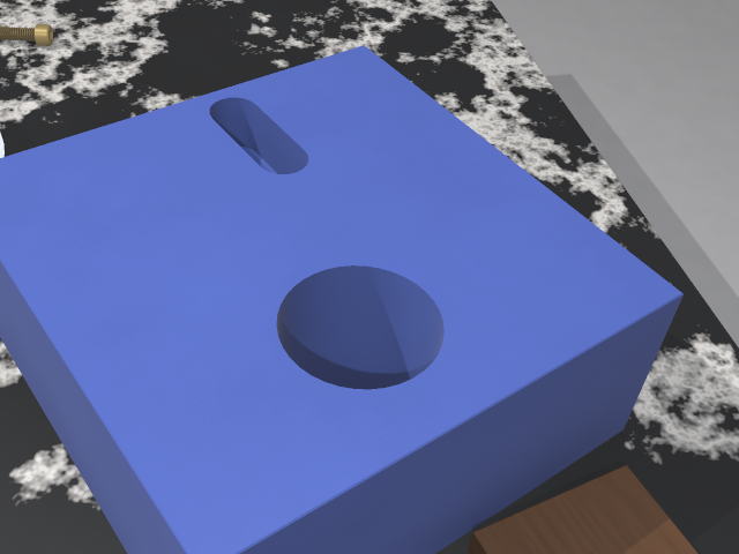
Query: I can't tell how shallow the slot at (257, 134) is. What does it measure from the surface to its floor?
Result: 25 mm.
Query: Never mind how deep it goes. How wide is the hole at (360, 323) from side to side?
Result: 55 mm.
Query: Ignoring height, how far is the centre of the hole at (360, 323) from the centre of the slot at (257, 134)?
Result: 109 mm.
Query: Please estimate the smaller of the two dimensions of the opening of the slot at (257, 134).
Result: 20 mm.
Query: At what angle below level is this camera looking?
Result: 44°.
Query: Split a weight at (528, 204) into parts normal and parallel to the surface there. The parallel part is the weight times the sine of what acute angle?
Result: 0°.
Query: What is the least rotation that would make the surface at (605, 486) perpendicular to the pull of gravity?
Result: 0°.
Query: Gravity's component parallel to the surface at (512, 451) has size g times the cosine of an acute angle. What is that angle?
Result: 0°.
